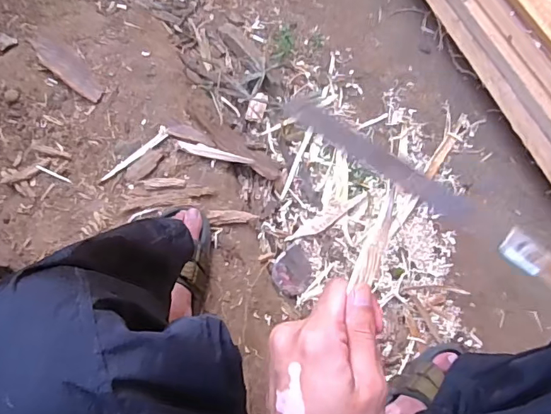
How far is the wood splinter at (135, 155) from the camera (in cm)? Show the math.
Edge pixels: (101, 183), (166, 127)
Real span ~ 14.2 cm
Apparent span = sqrt((166 - 101)**2 + (183 - 127)**2) = 86 px
Focal length ~ 480 px
Distance from the camera = focal length * real span / apparent span = 480 * 14.2 / 86 = 79.3 cm
